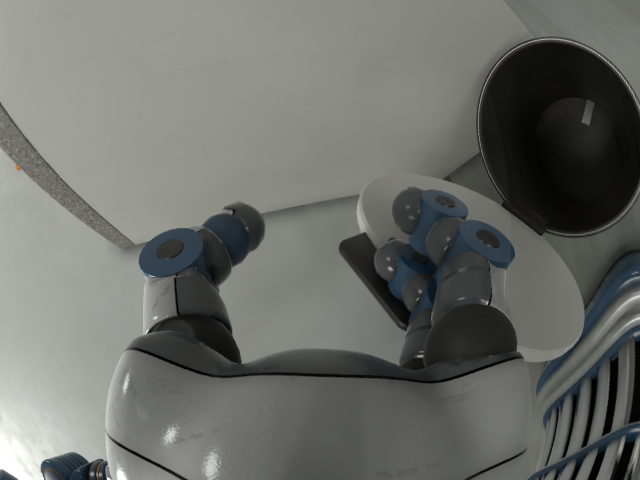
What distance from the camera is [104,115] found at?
0.136 metres

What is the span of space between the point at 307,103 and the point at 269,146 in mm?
82

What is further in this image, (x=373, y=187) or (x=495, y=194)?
(x=495, y=194)

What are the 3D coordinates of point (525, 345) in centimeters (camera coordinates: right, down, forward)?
(11.1, 5.7, 8.9)

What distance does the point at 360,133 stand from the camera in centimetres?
33.6

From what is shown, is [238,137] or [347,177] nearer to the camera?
[238,137]

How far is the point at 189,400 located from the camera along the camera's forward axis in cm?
3.1

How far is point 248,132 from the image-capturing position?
0.256 meters

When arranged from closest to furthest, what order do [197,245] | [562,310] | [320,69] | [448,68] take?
[197,245]
[562,310]
[320,69]
[448,68]

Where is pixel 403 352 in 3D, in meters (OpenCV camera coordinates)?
(0.030, 0.041, 0.078)

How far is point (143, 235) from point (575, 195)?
3.004 feet

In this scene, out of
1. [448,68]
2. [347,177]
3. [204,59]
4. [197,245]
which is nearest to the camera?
[197,245]

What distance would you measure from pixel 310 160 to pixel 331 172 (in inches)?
2.97

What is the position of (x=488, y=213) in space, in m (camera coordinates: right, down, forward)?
(0.187, -0.029, 0.224)

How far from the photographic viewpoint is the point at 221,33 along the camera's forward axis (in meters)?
0.126

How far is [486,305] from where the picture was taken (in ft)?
0.158

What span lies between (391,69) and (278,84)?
128 millimetres

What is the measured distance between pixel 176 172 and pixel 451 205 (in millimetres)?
308

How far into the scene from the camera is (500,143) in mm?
297

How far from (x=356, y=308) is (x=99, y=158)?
523 mm

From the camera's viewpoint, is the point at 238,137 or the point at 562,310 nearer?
the point at 562,310

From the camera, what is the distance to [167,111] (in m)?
0.175

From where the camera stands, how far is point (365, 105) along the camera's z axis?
0.898ft
